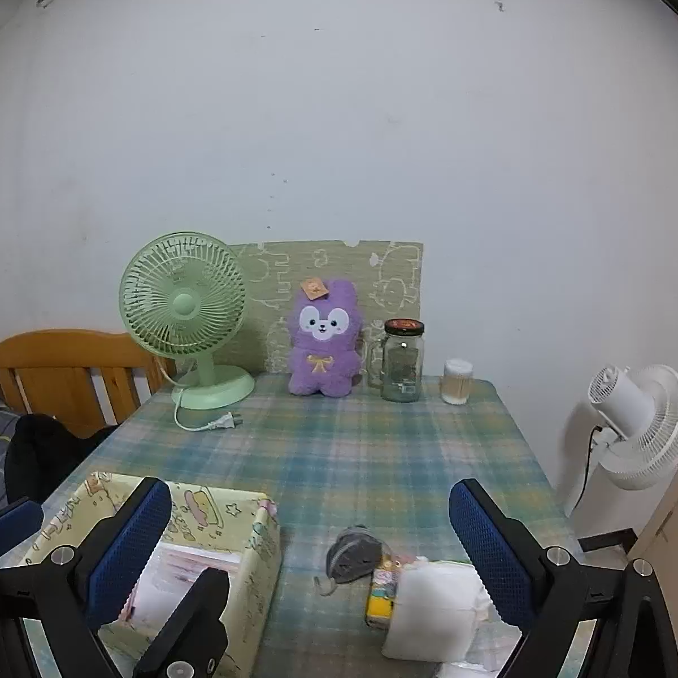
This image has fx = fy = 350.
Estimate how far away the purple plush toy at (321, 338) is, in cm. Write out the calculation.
True size ≈ 12.4 cm
Edge pixels: (291, 338), (357, 338)
Size in the image = 357 - 291 = 66 px
Distance from the camera = focal length · true size / size in the image = 350 · 12.4 / 66 = 65.8 cm
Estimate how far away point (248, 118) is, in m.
0.545
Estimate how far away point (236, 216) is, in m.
0.642
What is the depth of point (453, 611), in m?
0.209
